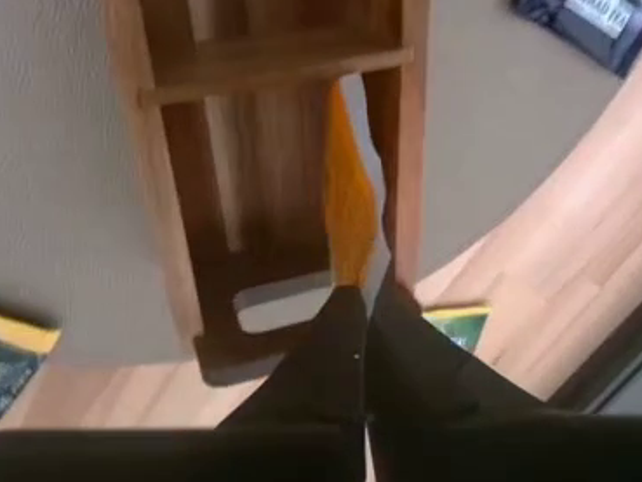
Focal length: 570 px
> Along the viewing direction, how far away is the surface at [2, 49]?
15.6 cm
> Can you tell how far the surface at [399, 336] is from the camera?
8.3 cm
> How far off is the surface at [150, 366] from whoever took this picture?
23.6 cm
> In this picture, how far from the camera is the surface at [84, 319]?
21.3 cm
